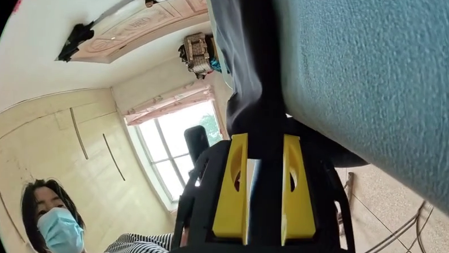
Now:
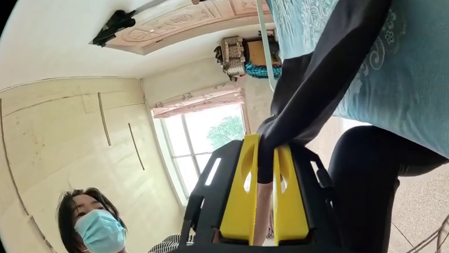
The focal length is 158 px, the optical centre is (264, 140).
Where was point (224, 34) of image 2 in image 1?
[186, 32]
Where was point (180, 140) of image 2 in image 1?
[156, 145]
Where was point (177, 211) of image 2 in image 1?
[164, 217]
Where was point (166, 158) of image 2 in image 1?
[145, 165]
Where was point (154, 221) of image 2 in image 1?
[141, 230]
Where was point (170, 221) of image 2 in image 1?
[158, 228]
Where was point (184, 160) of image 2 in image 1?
[163, 165]
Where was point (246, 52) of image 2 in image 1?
[210, 48]
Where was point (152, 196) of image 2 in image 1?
[135, 205]
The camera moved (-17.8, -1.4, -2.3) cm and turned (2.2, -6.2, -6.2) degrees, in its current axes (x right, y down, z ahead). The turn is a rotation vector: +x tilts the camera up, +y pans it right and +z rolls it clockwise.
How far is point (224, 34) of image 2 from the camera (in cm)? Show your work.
Match in image 1: (186, 32)
Lens distortion: too large to triangulate
Depth by eye ≈ 226.7 cm
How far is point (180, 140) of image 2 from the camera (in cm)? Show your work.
Match in image 1: (156, 145)
Lens distortion: too large to triangulate
Depth by eye ≈ 414.1 cm
